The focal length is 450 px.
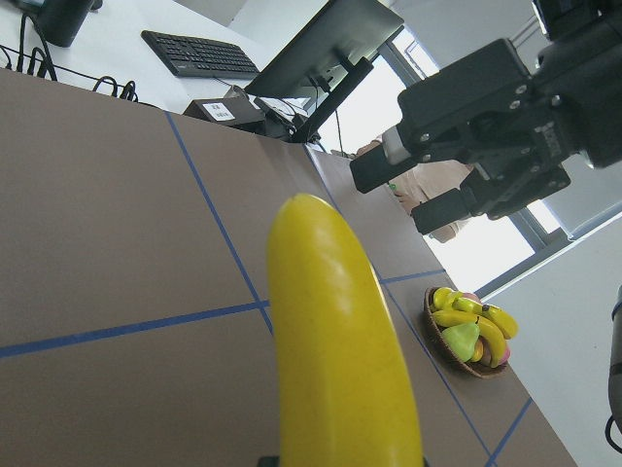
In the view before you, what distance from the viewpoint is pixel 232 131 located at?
0.93 meters

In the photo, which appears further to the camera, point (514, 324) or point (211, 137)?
point (514, 324)

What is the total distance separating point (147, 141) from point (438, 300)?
0.72 meters

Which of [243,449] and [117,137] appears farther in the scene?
[117,137]

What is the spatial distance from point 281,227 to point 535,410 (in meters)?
1.19

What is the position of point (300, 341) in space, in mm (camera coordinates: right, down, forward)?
(-4, 43, 186)

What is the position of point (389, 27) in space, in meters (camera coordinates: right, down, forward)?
(0.208, -0.553, 1.203)

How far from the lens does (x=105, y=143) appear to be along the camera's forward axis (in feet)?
2.13

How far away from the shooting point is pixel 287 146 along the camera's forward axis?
1.07 m

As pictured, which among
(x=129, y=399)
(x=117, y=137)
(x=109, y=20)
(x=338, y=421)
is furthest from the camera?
(x=109, y=20)

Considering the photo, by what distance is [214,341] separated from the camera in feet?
1.88

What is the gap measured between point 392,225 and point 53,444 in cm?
98.0

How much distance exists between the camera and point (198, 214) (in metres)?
0.70

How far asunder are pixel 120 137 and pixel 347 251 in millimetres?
579

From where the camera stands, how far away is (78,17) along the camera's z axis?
2.835 feet

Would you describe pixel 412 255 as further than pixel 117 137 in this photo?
Yes

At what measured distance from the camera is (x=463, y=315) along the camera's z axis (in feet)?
3.35

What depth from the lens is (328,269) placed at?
0.660 ft

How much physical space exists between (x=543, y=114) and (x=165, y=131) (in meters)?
0.65

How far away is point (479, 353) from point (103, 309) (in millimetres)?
839

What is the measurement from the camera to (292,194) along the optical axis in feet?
3.11

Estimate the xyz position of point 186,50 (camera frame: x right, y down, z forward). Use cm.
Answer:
(-34.2, -50.7, 123.4)

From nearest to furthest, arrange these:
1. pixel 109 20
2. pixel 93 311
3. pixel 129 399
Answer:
1. pixel 129 399
2. pixel 93 311
3. pixel 109 20
